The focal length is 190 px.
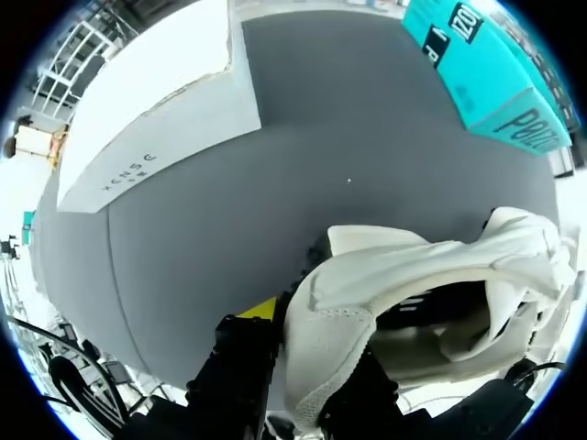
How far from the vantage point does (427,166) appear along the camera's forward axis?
0.185 meters

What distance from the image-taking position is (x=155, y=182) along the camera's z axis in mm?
214

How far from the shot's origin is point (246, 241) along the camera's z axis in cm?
20.2

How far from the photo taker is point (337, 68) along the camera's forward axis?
0.194 metres

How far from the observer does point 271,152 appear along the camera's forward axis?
200 millimetres

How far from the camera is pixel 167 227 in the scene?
0.694 ft

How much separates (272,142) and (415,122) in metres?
0.184

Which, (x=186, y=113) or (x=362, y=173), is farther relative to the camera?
(x=362, y=173)

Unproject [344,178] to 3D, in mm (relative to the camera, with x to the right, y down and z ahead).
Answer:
(53, -49, 193)

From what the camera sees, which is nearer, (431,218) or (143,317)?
(431,218)

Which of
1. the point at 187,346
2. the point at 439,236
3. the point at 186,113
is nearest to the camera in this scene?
the point at 186,113

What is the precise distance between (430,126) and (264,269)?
27.5 cm

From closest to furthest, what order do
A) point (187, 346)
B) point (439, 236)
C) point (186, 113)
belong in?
point (186, 113)
point (439, 236)
point (187, 346)

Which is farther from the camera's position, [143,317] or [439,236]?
[143,317]

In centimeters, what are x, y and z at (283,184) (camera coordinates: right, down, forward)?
(-1.0, -4.2, 19.9)

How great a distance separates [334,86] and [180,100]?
0.179 m

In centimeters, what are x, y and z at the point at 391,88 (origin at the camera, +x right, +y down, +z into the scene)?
(13.1, -18.3, 18.8)

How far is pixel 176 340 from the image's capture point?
213mm

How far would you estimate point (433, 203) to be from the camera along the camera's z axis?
184mm

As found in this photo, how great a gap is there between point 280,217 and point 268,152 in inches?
2.87

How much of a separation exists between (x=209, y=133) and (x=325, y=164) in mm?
130

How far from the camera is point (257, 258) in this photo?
20.1 centimetres

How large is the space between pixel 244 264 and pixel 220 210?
0.215ft
